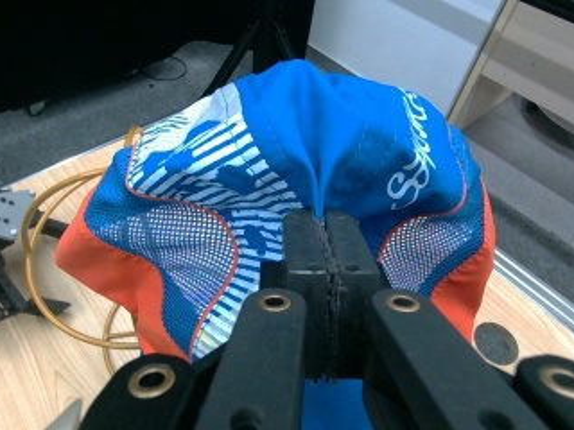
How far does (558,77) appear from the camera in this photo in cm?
117.7

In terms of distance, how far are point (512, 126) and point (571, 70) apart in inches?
22.81

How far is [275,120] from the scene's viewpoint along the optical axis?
4.85 inches

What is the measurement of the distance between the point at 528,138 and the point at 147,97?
161.7 cm

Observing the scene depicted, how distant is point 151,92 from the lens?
5.422 feet

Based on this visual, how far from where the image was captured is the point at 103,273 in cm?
15.2

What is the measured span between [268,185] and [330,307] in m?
0.05

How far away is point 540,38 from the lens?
115.5 cm

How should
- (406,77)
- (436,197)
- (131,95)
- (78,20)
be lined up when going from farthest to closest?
(131,95), (406,77), (78,20), (436,197)

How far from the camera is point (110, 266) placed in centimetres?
14.8

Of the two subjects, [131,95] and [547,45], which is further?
[131,95]

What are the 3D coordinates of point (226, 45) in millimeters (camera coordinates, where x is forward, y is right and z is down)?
(1929, -298, -843)

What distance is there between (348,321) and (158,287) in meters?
0.09

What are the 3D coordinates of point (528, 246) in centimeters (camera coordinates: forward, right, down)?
(129.9, 80.3, 10.4)

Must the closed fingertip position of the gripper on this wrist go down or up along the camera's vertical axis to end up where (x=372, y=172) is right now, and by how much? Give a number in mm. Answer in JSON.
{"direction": "up", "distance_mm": 20}

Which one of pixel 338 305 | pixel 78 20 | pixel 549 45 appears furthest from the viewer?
pixel 78 20

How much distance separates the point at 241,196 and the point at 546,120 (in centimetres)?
204.9

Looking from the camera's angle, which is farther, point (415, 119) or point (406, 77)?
point (406, 77)

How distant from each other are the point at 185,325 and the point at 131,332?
1.012ft

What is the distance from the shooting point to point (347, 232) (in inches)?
3.94

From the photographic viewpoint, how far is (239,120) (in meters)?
0.13

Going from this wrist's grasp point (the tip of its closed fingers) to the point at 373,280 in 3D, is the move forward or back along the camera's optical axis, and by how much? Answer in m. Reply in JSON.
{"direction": "back", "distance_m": 0.031}

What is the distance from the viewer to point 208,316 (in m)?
0.14

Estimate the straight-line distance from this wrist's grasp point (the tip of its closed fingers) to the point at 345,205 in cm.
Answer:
2.5

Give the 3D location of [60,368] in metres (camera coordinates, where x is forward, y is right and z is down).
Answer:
(0.386, -0.228, 0.154)

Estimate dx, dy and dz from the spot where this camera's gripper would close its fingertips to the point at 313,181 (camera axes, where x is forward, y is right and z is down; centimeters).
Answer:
(0.7, 0.0, -1.7)

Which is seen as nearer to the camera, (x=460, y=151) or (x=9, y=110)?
(x=460, y=151)
